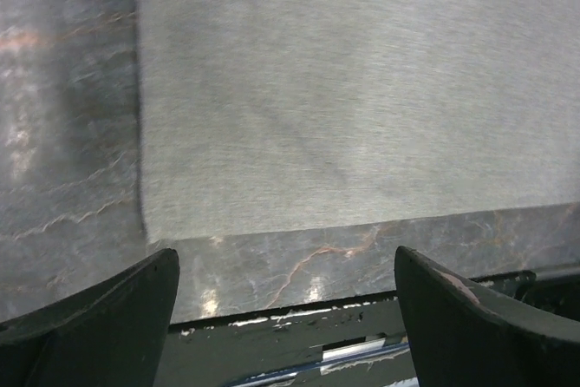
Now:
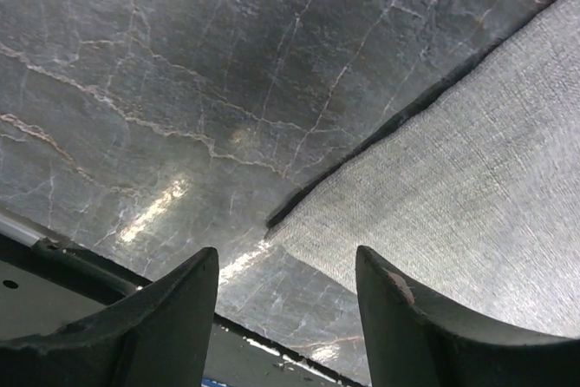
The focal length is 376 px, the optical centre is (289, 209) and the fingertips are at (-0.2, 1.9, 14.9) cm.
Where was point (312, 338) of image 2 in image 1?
[272, 289]
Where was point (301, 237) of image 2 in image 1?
[167, 223]
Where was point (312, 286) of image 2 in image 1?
[224, 252]
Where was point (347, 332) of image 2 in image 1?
[287, 266]
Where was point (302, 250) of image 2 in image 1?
[177, 231]
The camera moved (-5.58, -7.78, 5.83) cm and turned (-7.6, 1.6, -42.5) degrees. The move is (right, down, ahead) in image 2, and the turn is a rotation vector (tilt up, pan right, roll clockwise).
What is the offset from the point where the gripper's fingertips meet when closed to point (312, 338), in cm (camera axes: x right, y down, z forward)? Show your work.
Same point in image 1: (272, 289)
Lens distortion: small
Without the rotation = (272, 289) rotated by (7.6, -1.6, 42.5) degrees = (231, 207)
Shift in y = 207 - 338 = -131 px
Pixels from centre = 207 - 209 = -2 px
Depth = (focal length · move down - pixels from centre · move ahead) / shift = (376 · (-7.78) - (-2) · 5.83) / (-131) = (-2925.28 - (-11.66)) / (-131) = -2913.62 / (-131) = 22.2 cm
Right of the camera = (x - centre x) · depth / focal length = (312 - 289) · 22.2 / 376 = 1.4 cm
Down from the camera = (y - centre y) · depth / focal length = (338 - 209) · 22.2 / 376 = 7.6 cm
From the fingertips = (right, down, depth) - fingertips = (1.4, 7.6, 22.2) - (-0.2, 1.9, 14.9) = (1.6, 5.7, 7.3) cm
Would closing now pinch that exact spot? no
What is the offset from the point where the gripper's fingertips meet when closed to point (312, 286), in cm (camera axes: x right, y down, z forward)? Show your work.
Same point in image 1: (224, 252)
Lens distortion: small
Without the rotation = (224, 252) rotated by (7.6, -1.6, 42.5) degrees = (220, 147)
Shift in y = 147 - 286 = -139 px
Pixels from centre = 147 - 209 = -62 px
Depth = (focal length · move down - pixels from centre · move ahead) / shift = (376 · (-7.78) - (-62) · 5.83) / (-139) = (-2925.28 - (-361.46)) / (-139) = -2563.82 / (-139) = 18.4 cm
Right of the camera = (x - centre x) · depth / focal length = (312 - 289) · 18.4 / 376 = 1.1 cm
Down from the camera = (y - centre y) · depth / focal length = (286 - 209) · 18.4 / 376 = 3.8 cm
From the fingertips = (right, down, depth) - fingertips = (1.1, 3.8, 18.4) - (-0.2, 1.9, 14.9) = (1.3, 1.9, 3.5) cm
Would closing now pinch that exact spot? no
